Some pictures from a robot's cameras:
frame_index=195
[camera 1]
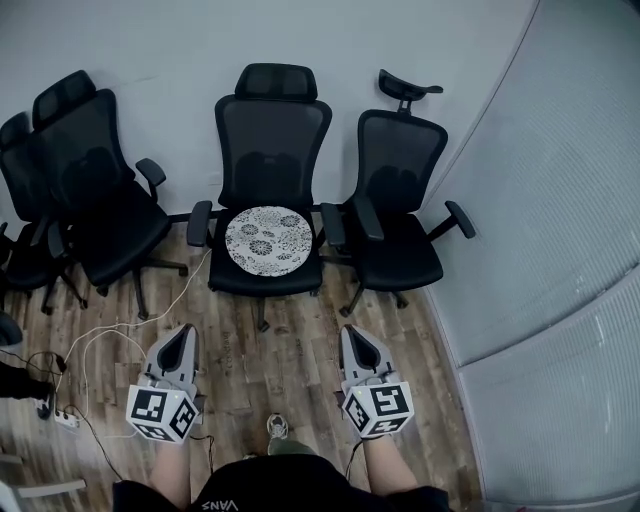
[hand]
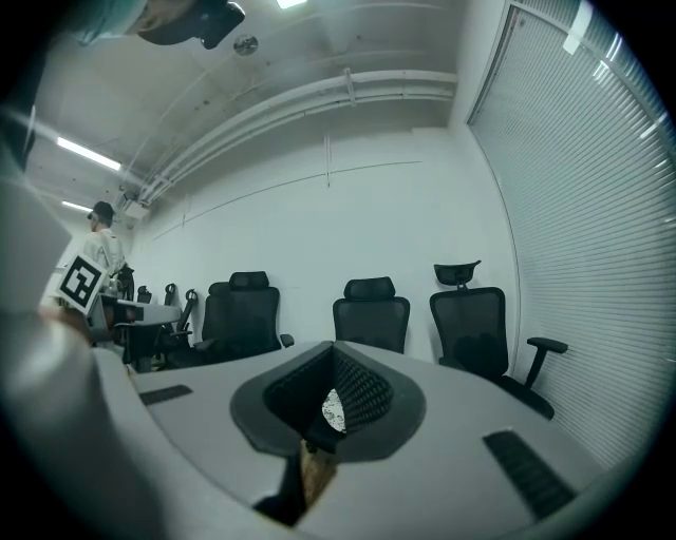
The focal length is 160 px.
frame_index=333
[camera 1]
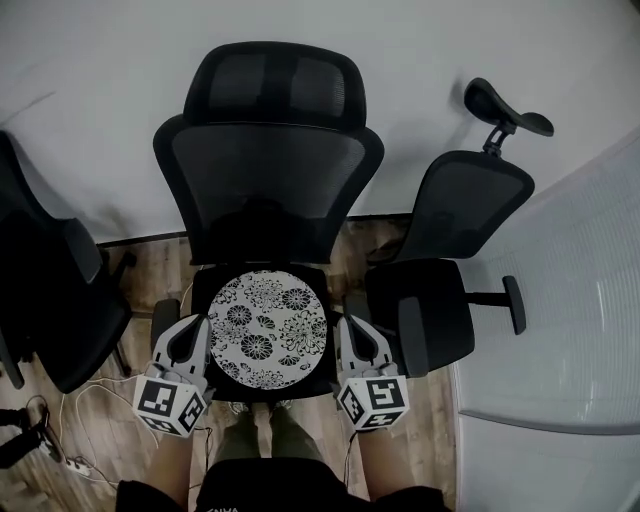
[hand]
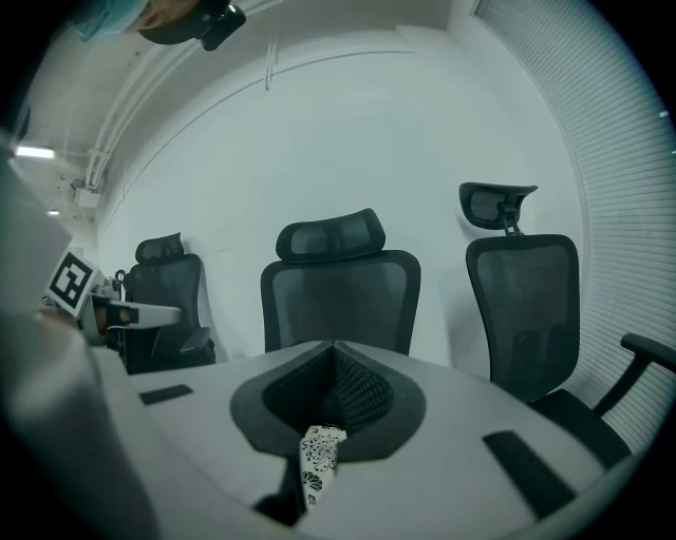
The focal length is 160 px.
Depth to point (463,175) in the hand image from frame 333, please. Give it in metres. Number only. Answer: 0.502
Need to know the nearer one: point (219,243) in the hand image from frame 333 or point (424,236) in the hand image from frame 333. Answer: point (424,236) in the hand image from frame 333
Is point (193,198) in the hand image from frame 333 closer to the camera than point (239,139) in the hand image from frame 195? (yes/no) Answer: Yes
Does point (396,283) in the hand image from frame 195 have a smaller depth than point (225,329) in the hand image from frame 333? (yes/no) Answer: No
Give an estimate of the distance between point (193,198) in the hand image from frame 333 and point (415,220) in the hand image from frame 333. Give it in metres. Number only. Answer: 1.199
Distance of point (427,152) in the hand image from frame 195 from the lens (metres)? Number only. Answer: 1.192
